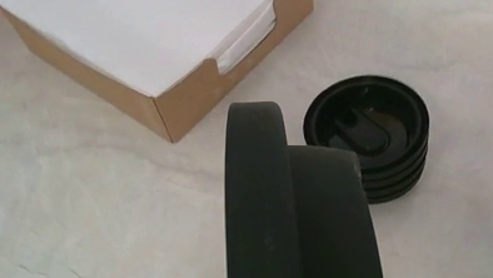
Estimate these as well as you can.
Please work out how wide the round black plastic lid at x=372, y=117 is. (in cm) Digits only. 8.9
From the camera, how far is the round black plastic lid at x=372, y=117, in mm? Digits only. 377
